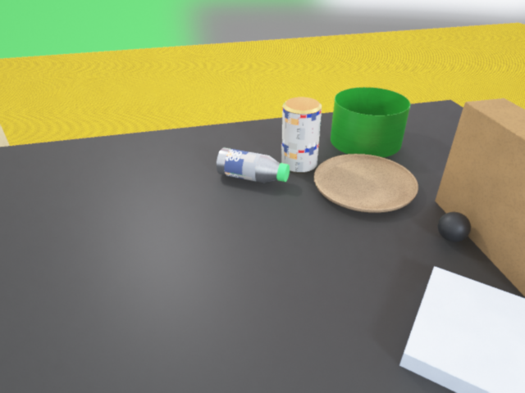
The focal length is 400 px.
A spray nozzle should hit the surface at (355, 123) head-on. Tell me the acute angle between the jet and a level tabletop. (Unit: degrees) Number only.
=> 0
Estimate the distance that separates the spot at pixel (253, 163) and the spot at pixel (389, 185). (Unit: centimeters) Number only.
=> 23.5
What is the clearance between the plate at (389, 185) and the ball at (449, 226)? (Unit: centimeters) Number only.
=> 5.9
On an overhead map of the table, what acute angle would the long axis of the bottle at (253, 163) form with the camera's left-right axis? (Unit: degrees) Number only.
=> 21
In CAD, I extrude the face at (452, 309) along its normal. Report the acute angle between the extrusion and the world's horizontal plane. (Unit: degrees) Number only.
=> 90
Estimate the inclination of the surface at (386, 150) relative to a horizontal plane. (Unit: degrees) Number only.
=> 90
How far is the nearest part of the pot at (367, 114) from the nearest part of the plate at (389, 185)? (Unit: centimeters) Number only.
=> 1.3
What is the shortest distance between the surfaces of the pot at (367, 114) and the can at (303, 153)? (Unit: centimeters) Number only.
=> 6.7
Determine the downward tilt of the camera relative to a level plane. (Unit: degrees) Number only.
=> 36
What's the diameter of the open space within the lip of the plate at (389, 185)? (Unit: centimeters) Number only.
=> 16.6
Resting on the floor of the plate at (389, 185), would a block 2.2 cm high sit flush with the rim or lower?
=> No
